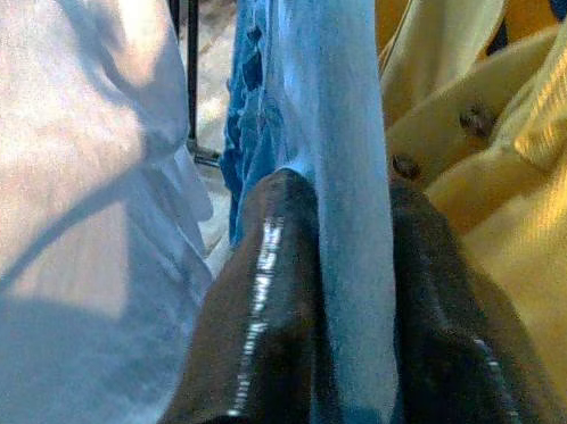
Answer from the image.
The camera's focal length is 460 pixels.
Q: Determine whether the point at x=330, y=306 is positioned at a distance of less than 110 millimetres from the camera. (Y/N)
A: Y
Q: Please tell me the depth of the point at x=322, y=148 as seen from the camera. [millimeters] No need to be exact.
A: 66 millimetres
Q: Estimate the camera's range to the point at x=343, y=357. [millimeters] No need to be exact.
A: 63 millimetres
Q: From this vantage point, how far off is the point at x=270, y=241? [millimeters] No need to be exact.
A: 65 millimetres
